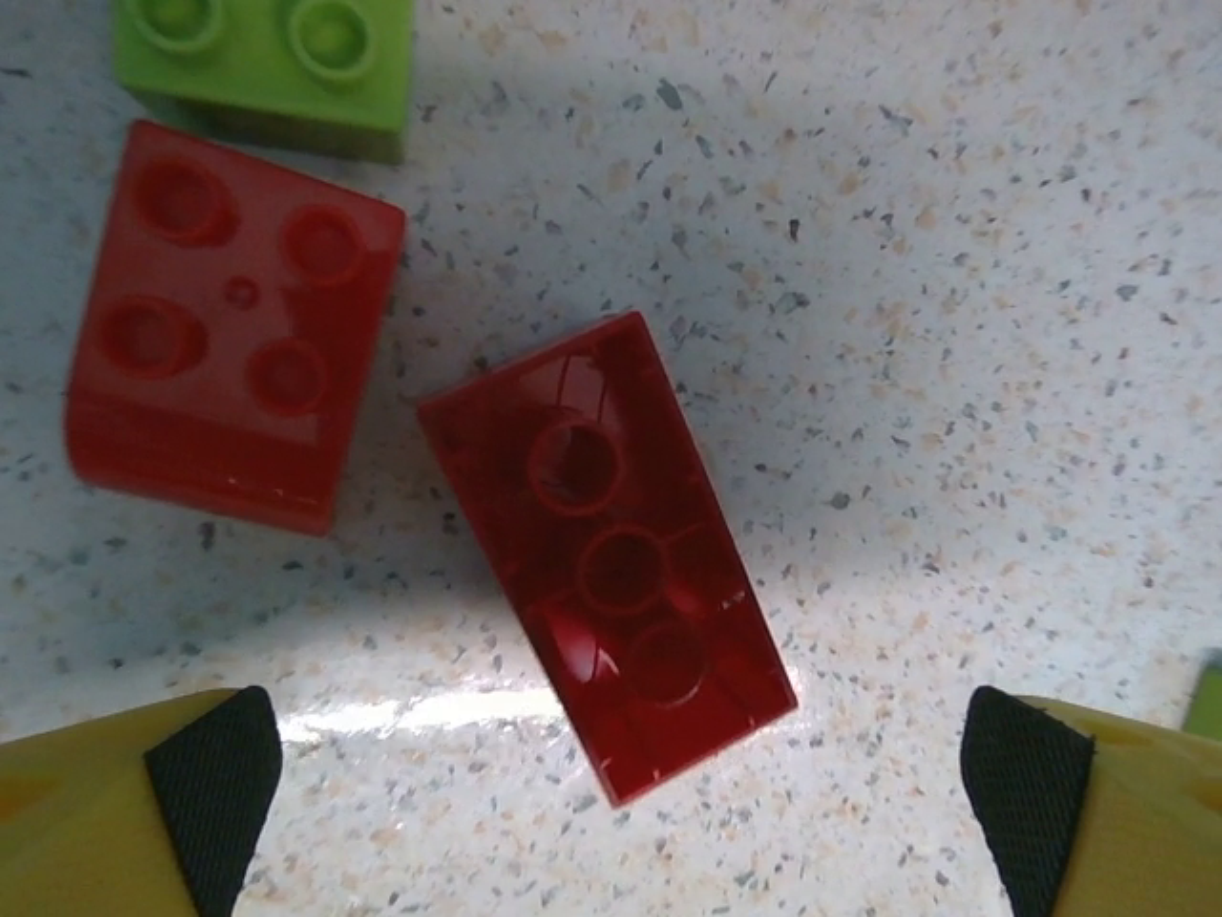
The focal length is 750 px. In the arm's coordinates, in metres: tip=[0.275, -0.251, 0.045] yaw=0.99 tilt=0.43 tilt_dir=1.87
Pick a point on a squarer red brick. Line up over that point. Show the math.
Squarer red brick: pixel (231, 352)
Spot straight below the gripper: (595, 686)
Offset right in the picture ≈ -0.044 m
Offset up in the picture ≈ 0.047 m
Picture right, in the arm's axes = (cos(yaw), sin(yaw)) = (cos(0.99), sin(0.99)) = (0.549, 0.836)
Picture up, in the arm's axes = (-sin(yaw), cos(yaw)) = (-0.836, 0.549)
Move = offset right * picture right + offset up * picture up = -0.044 * (0.549, 0.836) + 0.047 * (-0.836, 0.549) = (-0.063, -0.011) m
Target = tip + move = (0.275, -0.251) + (-0.063, -0.011) = (0.212, -0.262) m
Distance to move = sqrt((-0.063)^2 + (-0.011)^2) = 0.064 m
Lined up to begin with (within 0.02 m)? 0.064 >= 0.02, so no
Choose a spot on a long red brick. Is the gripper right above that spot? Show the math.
Long red brick: pixel (608, 575)
Spot straight below the gripper: (595, 686)
Offset right in the picture ≈ 0.002 m
Offset up in the picture ≈ 0.016 m
Picture right, in the arm's axes = (cos(yaw), sin(yaw)) = (cos(0.99), sin(0.99)) = (0.549, 0.836)
Picture up, in the arm's axes = (-sin(yaw), cos(yaw)) = (-0.836, 0.549)
Move = offset right * picture right + offset up * picture up = 0.002 * (0.549, 0.836) + 0.016 * (-0.836, 0.549) = (-0.012, 0.010) m
Target = tip + move = (0.275, -0.251) + (-0.012, 0.010) = (0.263, -0.241) m
Distance to move = sqrt((-0.012)^2 + 0.010^2) = 0.016 m
Lined up (within 0.02 m)? 0.016 < 0.02, so yes
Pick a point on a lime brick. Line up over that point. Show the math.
Lime brick: pixel (270, 58)
Spot straight below the gripper: (595, 686)
Offset right in the picture ≈ -0.038 m
Offset up in the picture ≈ 0.080 m
Picture right, in the arm's axes = (cos(yaw), sin(yaw)) = (cos(0.99), sin(0.99)) = (0.549, 0.836)
Picture up, in the arm's axes = (-sin(yaw), cos(yaw)) = (-0.836, 0.549)
Move = offset right * picture right + offset up * picture up = -0.038 * (0.549, 0.836) + 0.080 * (-0.836, 0.549) = (-0.088, 0.012) m
Target = tip + move = (0.275, -0.251) + (-0.088, 0.012) = (0.187, -0.239) m
Distance to move = sqrt((-0.088)^2 + 0.012^2) = 0.089 m
Lined up to begin with (within 0.02 m)? 0.089 >= 0.02, so no
